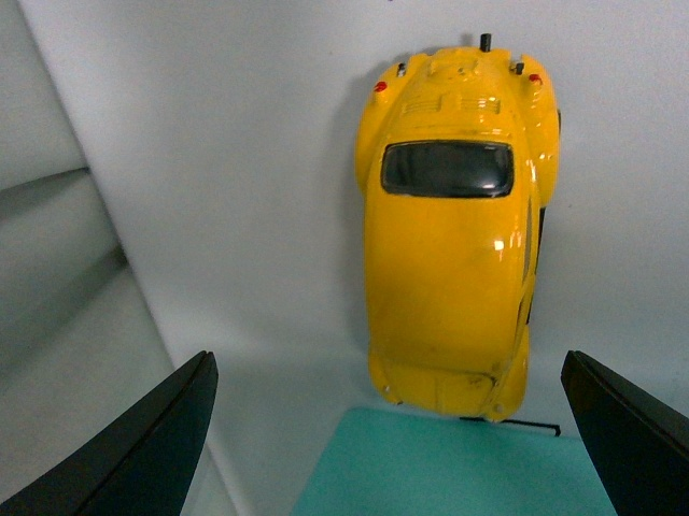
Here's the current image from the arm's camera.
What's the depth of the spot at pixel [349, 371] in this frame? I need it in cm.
17.1 centimetres

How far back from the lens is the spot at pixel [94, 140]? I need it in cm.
14.9 centimetres

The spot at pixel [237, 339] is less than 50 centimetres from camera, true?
yes

